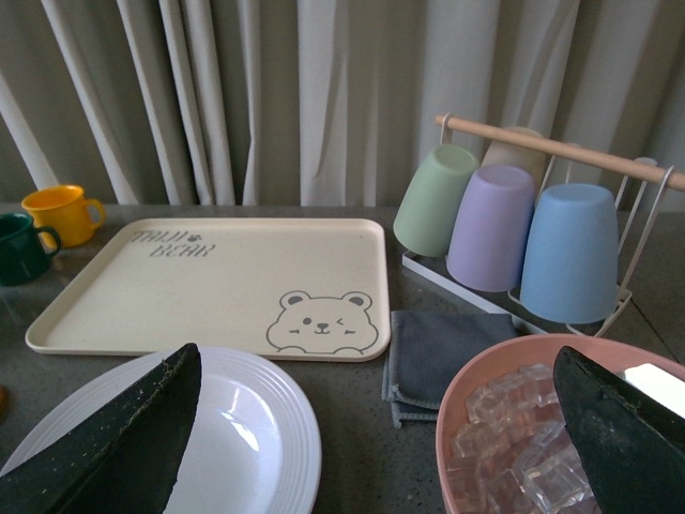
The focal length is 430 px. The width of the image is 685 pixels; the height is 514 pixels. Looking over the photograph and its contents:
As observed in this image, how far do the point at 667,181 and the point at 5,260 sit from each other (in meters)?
0.696

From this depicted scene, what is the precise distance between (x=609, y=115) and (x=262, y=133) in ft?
1.594

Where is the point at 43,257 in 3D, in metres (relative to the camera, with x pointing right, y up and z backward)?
(-0.391, 0.006, -0.552)

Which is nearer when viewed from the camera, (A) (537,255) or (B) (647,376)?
(B) (647,376)

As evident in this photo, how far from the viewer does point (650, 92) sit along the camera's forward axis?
578 millimetres

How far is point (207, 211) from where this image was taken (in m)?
0.687

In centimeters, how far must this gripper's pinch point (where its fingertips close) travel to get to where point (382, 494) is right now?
25.0

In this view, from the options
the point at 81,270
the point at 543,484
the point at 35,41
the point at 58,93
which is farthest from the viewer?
the point at 58,93

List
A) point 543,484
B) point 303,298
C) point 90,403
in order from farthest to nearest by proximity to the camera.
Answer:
point 303,298
point 90,403
point 543,484

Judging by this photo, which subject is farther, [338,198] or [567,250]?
[338,198]

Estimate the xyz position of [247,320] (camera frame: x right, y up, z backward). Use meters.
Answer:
(-0.103, -0.064, -0.462)

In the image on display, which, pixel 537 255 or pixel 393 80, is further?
pixel 393 80

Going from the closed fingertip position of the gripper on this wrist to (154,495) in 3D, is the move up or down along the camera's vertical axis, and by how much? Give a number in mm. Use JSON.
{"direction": "down", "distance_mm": 22}

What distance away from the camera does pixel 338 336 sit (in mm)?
437

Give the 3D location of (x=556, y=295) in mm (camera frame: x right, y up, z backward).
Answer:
(182, -28, -362)

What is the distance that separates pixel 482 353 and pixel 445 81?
1.333ft

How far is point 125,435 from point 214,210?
0.650m

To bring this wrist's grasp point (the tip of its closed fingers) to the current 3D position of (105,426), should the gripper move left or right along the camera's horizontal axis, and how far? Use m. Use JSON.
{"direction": "left", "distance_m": 0.047}

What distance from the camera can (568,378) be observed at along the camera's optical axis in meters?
0.094

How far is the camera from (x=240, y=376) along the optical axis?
36.2 centimetres

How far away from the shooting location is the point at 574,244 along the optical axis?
342mm

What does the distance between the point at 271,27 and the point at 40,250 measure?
1.368 ft

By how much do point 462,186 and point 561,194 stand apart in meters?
0.089

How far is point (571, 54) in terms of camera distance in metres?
0.542

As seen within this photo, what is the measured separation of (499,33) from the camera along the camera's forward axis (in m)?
0.518

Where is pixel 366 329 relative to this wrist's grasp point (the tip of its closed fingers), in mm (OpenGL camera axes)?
(17, -48, -345)

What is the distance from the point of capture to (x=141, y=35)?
552mm
